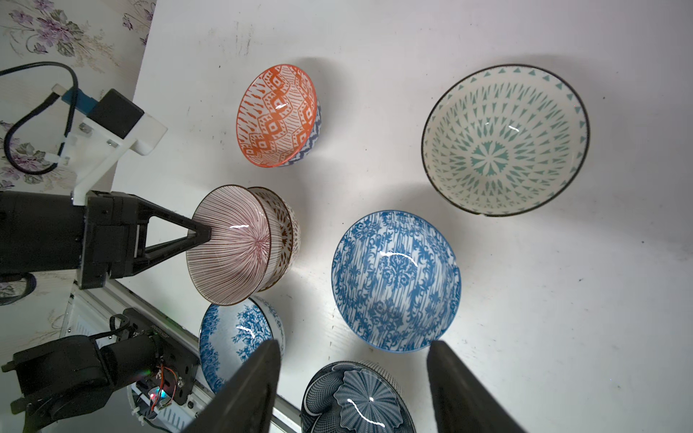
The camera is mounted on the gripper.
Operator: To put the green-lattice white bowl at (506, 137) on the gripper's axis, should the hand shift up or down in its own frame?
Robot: up
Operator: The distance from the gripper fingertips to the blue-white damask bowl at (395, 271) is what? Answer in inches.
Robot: about 7.0 inches
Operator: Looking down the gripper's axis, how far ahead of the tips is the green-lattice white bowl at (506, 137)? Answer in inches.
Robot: about 7.2 inches
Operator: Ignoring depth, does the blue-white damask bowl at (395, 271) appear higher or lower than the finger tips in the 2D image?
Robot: higher
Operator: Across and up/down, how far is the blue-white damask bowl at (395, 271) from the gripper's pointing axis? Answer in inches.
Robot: right by 2.0 inches; down by 3.2 inches
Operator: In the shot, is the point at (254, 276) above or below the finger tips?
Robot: above
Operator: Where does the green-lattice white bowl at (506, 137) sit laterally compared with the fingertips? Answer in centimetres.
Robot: right by 15.2 centimetres
